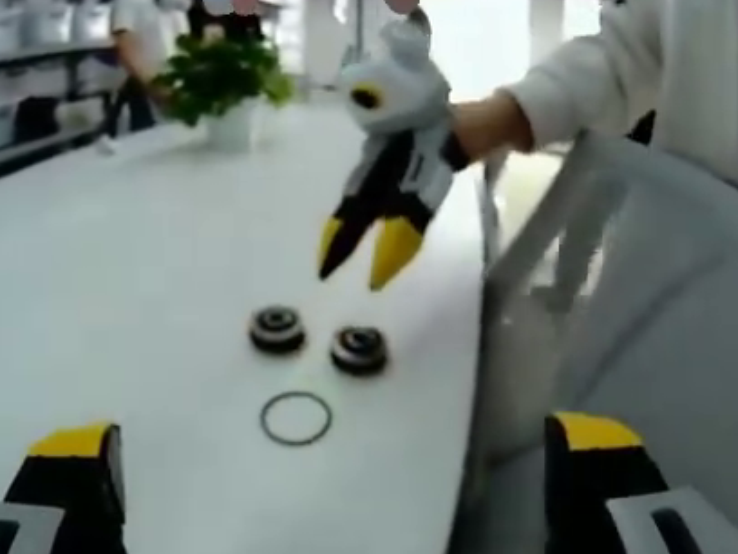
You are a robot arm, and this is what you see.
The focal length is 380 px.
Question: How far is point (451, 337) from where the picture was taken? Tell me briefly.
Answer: About 311 millimetres from the camera.

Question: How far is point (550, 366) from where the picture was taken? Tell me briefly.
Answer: About 254 millimetres from the camera.

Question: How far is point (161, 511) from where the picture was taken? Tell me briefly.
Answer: About 155 millimetres from the camera.

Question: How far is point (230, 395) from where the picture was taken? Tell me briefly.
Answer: About 237 millimetres from the camera.

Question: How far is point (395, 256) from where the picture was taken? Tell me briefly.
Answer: About 250 millimetres from the camera.

